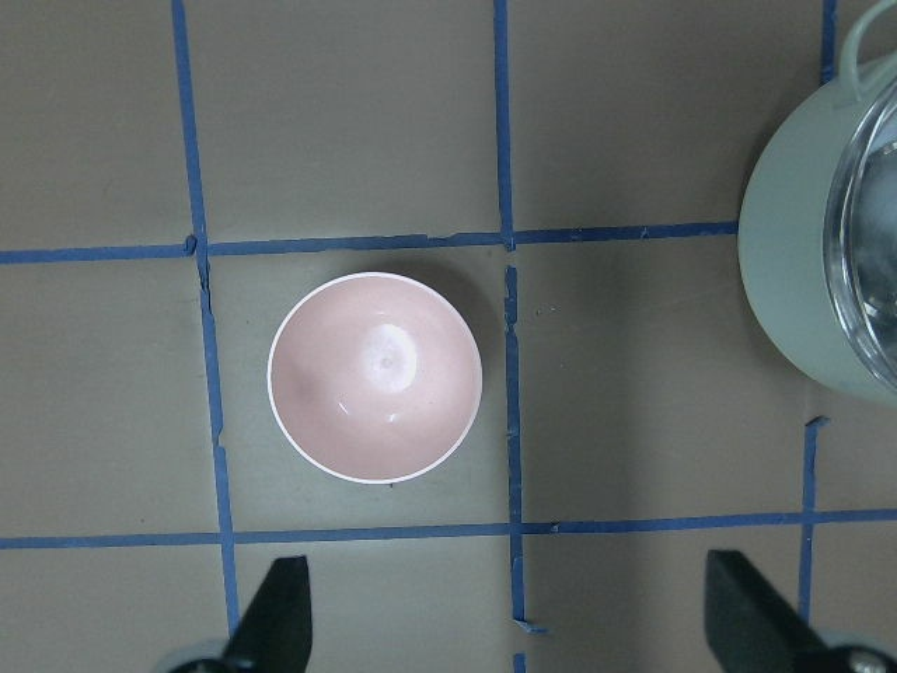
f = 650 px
end effector advance needed to reach the bowl @ x=374, y=370 - 13.9 inches
side shift to align with the bowl @ x=374, y=370 - left: 3.0 inches
